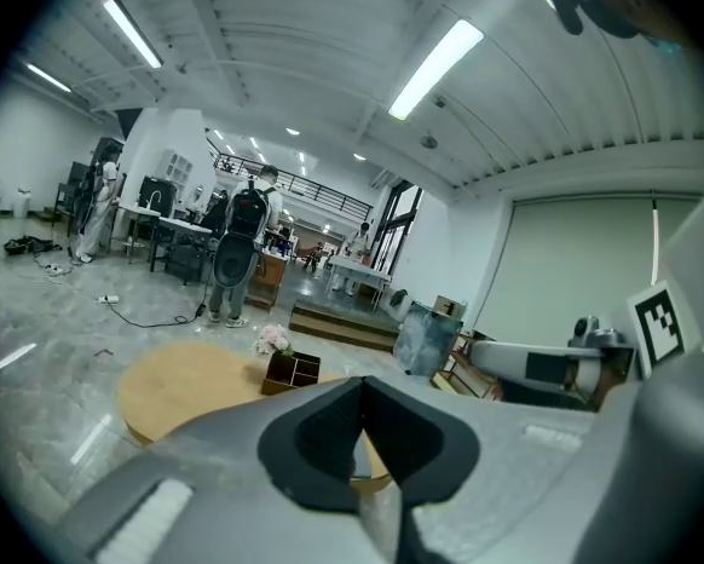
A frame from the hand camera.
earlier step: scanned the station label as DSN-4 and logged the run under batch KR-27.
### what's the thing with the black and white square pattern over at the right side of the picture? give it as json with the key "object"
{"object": "fiducial marker tag"}

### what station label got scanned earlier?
the station label scanned was DSN-4.

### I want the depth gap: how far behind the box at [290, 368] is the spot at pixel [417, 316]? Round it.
1.4 m

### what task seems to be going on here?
it's not clear that any task is under way, since the gripper is just pointed out at the room and doesn't seem to be holding anything.

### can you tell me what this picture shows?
a fisheye view past a dark gripper into a big white workshop-like room with a round wooden table, pink flowers, a dark divided organizer, and some people standing around desks in the background.

